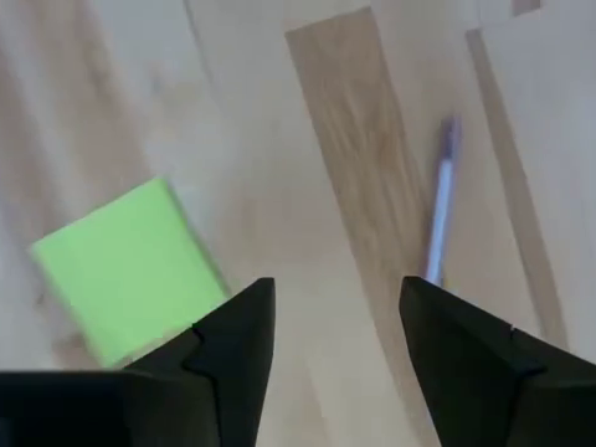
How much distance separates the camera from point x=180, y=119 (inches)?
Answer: 8.2 in.
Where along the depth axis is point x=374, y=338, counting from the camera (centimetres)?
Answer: 22.7 cm.
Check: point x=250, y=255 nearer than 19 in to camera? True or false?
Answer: True.
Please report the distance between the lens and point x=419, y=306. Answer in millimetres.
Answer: 91 mm.
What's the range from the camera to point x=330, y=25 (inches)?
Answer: 8.1 in.
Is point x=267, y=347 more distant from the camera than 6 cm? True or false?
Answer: True.
